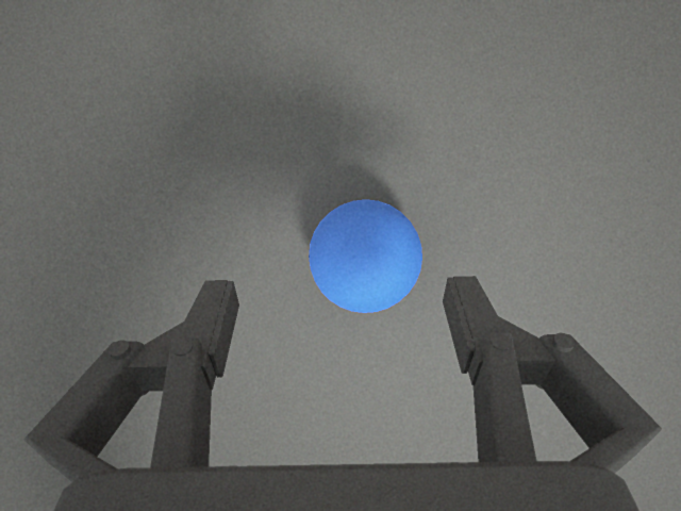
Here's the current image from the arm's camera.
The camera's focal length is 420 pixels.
Prompt: Seen from the camera, which is farther off, the spot at <662, 112> or the ball near <365, 256>? Reply in plain English.
Response: Depth comparison of the spot at <662, 112> and the ball near <365, 256>: the farther is the spot at <662, 112>.

Prompt: What is the Euclidean distance between the ball near <365, 256> and the spot at <368, 300> (cm)? Reply in plain English.
Response: Between the ball near <365, 256> and the spot at <368, 300>, the distance is 2.2 centimeters.

Prompt: How much distance separates the camera from the spot at <662, 359> (cm)? Reply in plain English.
Response: From where the picture was taken, the spot at <662, 359> is about 23.3 centimeters away.

Prompt: Of the two, the spot at <368, 300> and the spot at <126, 126>, which one is farther back? Reply in plain English.
Response: Between the spot at <368, 300> and the spot at <126, 126>, the greater distance from the camera belongs to the spot at <126, 126>.

